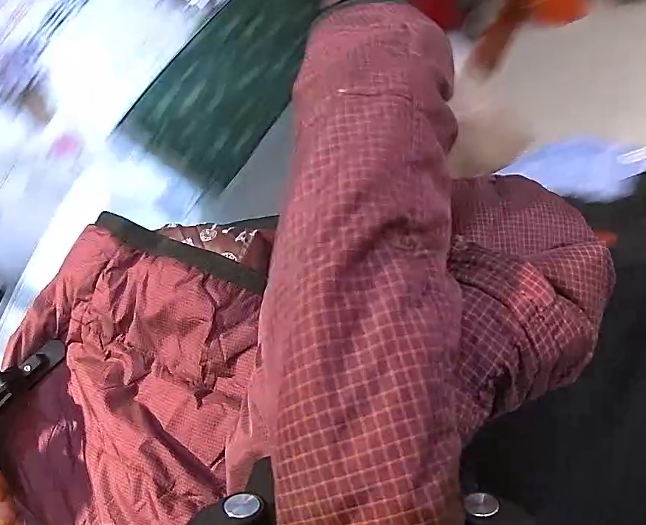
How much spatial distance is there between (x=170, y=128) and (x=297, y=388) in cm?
265.9

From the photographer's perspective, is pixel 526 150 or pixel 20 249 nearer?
pixel 526 150

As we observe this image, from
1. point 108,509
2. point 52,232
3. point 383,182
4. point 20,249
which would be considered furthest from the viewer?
point 20,249

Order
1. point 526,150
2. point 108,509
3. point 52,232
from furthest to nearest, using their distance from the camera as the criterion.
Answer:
1. point 52,232
2. point 526,150
3. point 108,509

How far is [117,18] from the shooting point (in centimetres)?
247.7

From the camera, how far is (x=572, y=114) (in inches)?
54.68

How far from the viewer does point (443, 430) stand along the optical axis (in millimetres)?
80

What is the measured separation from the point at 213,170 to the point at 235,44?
0.806 m

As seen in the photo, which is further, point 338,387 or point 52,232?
point 52,232

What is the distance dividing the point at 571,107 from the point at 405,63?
5.329 feet

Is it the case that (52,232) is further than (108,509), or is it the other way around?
(52,232)

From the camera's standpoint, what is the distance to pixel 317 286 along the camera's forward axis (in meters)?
0.098

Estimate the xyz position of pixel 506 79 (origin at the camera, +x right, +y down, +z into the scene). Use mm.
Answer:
(760, -796, 1720)

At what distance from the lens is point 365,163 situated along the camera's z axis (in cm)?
10.9

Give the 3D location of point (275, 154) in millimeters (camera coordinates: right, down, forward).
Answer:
(-269, -598, 2476)

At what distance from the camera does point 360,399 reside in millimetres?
84

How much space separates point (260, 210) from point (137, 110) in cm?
99.2

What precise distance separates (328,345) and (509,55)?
2.138m

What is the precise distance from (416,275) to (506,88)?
75.06 inches

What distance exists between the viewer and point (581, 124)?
1337 millimetres

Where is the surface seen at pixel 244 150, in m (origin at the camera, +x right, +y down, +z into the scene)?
(-0.485, -0.687, 2.706)

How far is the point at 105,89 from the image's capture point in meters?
2.545

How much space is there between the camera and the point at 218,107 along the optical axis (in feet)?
8.460
